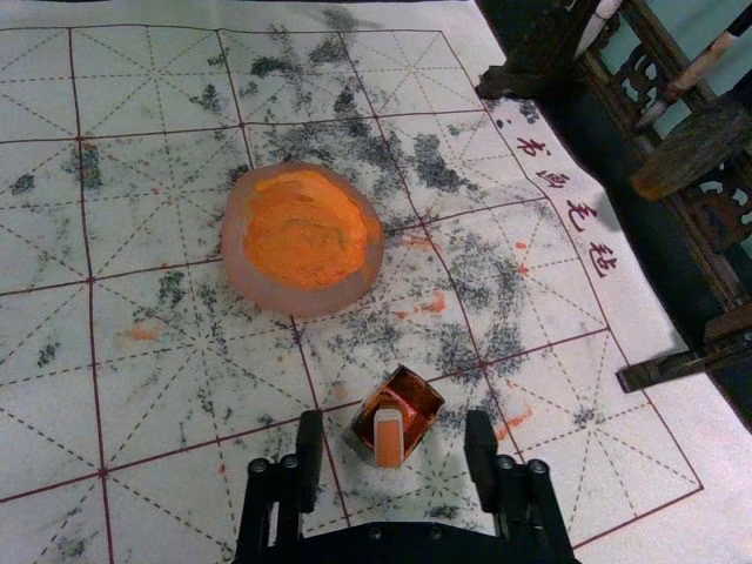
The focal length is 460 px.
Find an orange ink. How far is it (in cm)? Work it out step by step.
Position in the image: (307, 235)
Endpoints: (248, 214), (365, 245)
Size in the image = √((365 - 248)² + (245 - 214)²) = 121 px
Real size ≈ 6.9 cm
Distance = focal length × real size / size in the image = 460 × 6.9 / 121 = 26.2 cm
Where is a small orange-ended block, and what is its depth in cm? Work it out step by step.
Position in the image: (388, 420)
Endpoints: (388, 408), (388, 467)
Size in the image = 467 - 408 = 59 px
Real size ≈ 2.3 cm
Distance = focal length × real size / size in the image = 460 × 2.3 / 59 = 17.9 cm
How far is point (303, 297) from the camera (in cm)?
25.0
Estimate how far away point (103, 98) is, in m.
0.298
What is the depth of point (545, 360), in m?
0.276
